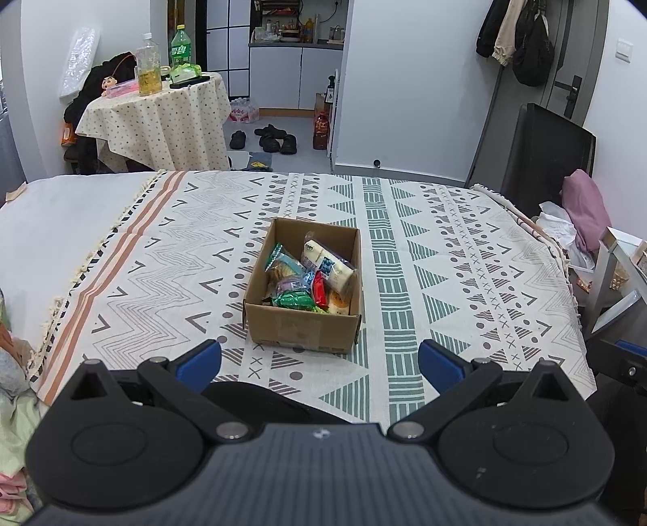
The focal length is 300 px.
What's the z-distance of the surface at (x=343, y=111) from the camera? The distance between the lens and the surface at (x=343, y=111) is 1524 millimeters.
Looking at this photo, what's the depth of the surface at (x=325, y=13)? The depth of the surface at (x=325, y=13) is 2180 millimeters.
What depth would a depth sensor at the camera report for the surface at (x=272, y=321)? The surface at (x=272, y=321) lies at roughly 381 millimeters from the camera.
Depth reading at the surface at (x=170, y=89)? Looking through the camera, the surface at (x=170, y=89) is about 765 millimeters away.
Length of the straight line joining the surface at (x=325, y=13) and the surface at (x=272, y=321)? The Euclidean distance from the surface at (x=325, y=13) to the surface at (x=272, y=321) measures 3178 millimeters.
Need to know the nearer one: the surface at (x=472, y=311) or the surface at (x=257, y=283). Between the surface at (x=472, y=311) and the surface at (x=257, y=283), the one closer to the camera is the surface at (x=257, y=283).
